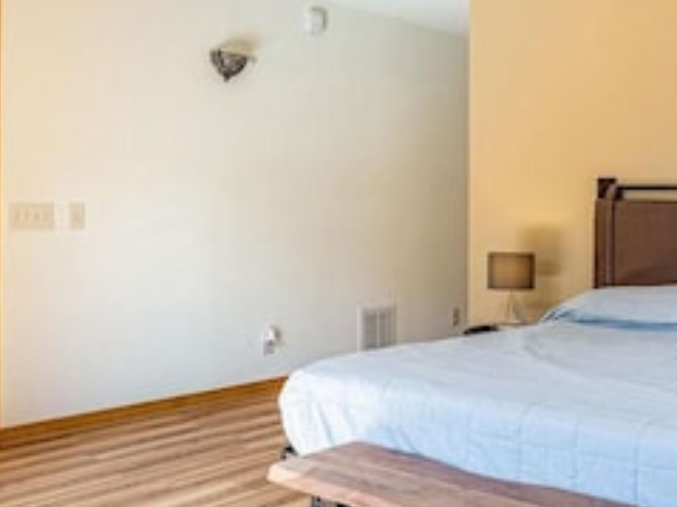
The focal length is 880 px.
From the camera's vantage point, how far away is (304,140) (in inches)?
219

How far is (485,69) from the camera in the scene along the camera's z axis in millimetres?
4791

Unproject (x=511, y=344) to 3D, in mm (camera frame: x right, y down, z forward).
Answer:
(654, 334, 3233)

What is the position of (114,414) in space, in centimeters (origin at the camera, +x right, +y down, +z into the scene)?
(-115, 83, 477)

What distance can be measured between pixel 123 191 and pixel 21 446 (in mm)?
1353

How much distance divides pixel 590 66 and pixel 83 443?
122 inches

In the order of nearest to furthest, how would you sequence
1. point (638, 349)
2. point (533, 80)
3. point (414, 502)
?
point (414, 502) → point (638, 349) → point (533, 80)

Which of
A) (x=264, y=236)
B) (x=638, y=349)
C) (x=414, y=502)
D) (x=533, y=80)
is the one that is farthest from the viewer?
(x=264, y=236)

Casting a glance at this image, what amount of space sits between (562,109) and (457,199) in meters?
2.22

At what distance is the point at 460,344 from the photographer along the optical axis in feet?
10.7

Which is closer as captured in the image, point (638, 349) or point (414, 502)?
point (414, 502)

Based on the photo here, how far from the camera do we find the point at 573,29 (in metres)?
4.38

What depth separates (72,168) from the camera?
4585 mm

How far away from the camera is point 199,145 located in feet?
16.6

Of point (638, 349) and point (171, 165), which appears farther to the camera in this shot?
point (171, 165)

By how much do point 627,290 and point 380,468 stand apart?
1861 mm

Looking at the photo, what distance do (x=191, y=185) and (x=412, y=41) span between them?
211 cm

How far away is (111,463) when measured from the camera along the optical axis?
403cm

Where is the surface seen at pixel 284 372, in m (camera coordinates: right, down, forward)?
(-0.31, 0.73, 5.54)

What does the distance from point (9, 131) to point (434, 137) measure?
3081mm

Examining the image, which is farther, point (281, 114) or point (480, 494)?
point (281, 114)

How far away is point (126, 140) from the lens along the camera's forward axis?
477cm

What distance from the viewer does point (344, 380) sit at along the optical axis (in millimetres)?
2730
